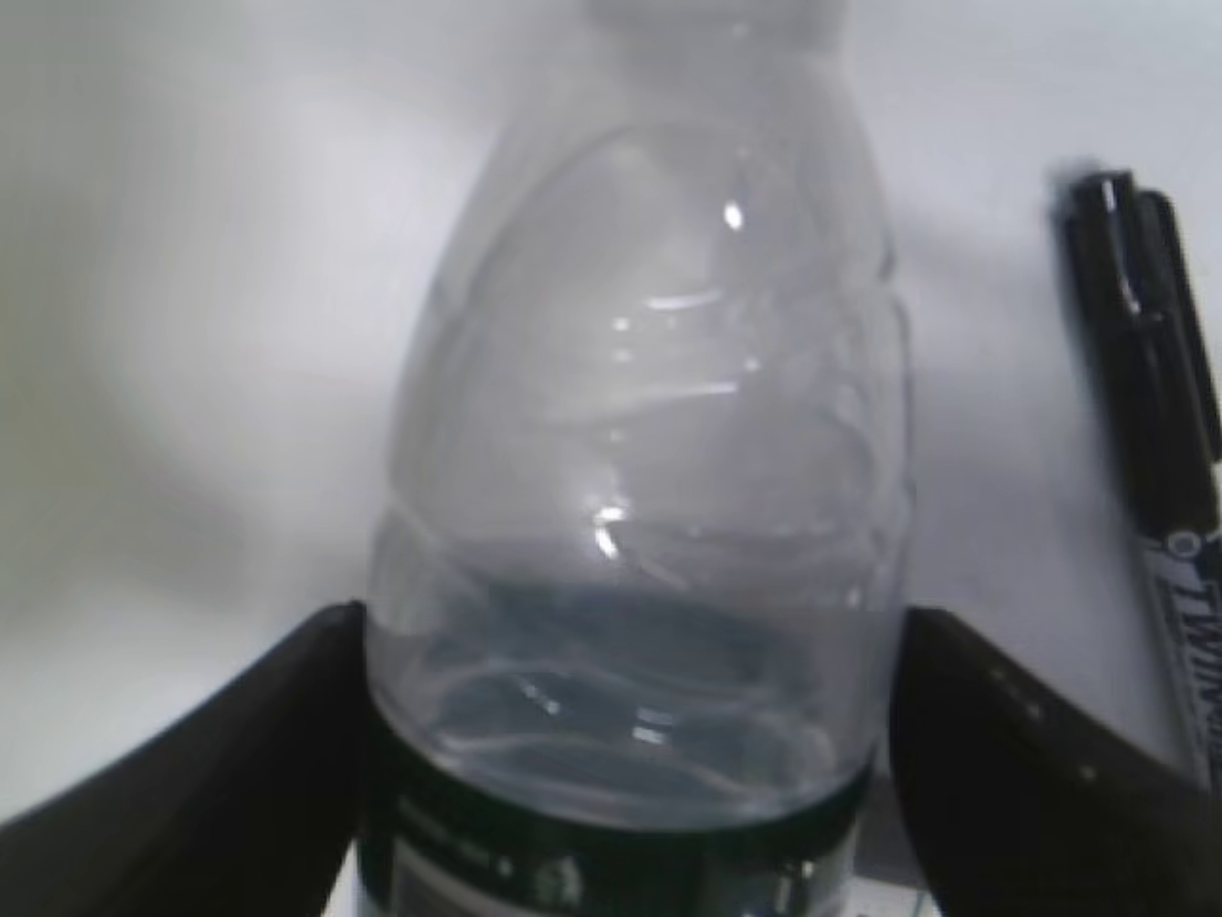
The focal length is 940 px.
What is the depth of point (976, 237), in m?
0.127
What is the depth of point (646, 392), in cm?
13.0
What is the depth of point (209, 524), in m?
0.143
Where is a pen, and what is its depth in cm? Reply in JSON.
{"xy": [1121, 237], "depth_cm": 11.7}
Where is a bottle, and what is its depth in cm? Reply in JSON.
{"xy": [634, 602], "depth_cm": 13.3}
